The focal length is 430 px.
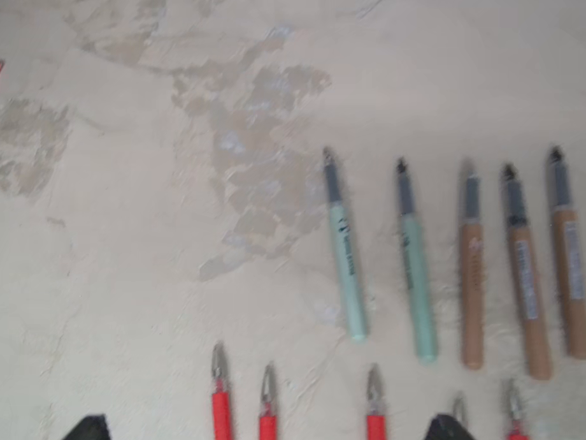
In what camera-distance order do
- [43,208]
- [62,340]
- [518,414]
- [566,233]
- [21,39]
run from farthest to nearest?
[21,39], [43,208], [62,340], [566,233], [518,414]

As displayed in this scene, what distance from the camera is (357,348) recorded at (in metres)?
0.270

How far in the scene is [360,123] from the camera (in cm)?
31.6

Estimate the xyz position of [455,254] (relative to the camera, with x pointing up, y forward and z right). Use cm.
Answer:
(-2.0, 28.1, 10.1)

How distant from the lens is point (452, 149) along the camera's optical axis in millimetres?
302

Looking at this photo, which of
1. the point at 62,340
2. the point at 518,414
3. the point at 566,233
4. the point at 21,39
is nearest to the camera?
the point at 518,414

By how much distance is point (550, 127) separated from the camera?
300 millimetres

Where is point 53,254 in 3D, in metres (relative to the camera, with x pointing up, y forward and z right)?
(-0.023, 0.310, -0.178)

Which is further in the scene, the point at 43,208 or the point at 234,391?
the point at 43,208

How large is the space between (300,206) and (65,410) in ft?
0.649

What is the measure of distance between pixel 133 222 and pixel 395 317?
0.630 ft

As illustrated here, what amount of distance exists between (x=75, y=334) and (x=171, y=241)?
0.087 metres

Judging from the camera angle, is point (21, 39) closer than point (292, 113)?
No

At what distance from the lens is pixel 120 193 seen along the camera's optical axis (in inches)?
12.58

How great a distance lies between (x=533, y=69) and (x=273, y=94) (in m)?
0.188

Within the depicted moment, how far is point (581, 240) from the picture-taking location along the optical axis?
274 mm

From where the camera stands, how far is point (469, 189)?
0.938 feet

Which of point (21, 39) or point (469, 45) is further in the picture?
point (21, 39)

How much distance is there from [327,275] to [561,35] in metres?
0.238

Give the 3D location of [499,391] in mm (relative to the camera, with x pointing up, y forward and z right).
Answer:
(-90, 255, 116)

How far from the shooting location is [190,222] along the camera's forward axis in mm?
306

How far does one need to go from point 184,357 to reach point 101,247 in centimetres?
9.9

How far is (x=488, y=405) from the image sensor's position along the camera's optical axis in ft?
0.831
